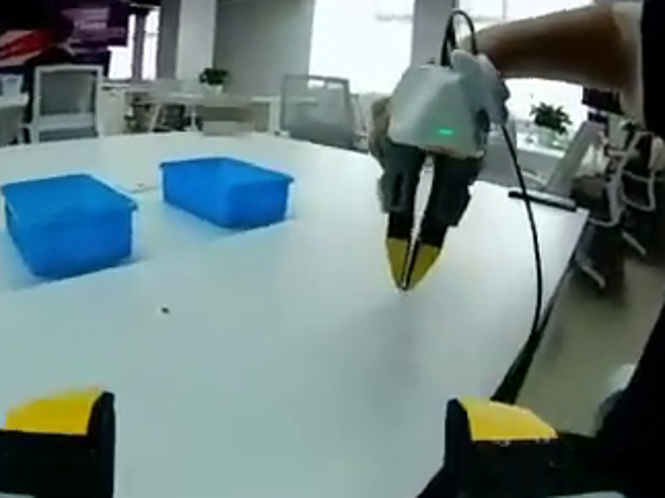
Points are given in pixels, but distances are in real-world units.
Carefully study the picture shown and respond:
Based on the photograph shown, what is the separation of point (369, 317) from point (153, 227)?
0.287 meters

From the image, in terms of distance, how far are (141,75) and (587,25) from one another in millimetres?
5182

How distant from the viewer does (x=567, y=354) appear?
179.4cm

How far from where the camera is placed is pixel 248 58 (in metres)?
4.932

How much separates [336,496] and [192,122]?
462.6 cm

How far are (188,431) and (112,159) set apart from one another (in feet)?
2.531

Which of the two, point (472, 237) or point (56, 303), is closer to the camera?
point (56, 303)

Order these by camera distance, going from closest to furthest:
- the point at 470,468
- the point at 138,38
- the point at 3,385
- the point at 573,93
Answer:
1. the point at 470,468
2. the point at 3,385
3. the point at 573,93
4. the point at 138,38

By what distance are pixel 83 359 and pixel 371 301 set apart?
241 millimetres

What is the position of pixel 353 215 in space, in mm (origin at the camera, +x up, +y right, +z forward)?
(49, 30, 631)

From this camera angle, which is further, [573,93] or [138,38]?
[138,38]

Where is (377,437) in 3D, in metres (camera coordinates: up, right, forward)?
(-0.106, 0.028, 0.229)

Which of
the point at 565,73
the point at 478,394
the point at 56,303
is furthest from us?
the point at 565,73

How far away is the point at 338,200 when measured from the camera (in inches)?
27.13

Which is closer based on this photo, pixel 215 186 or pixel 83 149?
pixel 215 186

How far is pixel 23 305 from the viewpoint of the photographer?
279 mm

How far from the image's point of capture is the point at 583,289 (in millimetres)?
2455

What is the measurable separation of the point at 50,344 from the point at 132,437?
10.8 centimetres

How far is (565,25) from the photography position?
0.314 m

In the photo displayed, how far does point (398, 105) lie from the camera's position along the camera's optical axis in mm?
296

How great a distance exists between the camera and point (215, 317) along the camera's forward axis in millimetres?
323

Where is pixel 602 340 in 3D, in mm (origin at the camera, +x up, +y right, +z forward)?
(-501, 1410, 1910)

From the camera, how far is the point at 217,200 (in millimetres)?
508
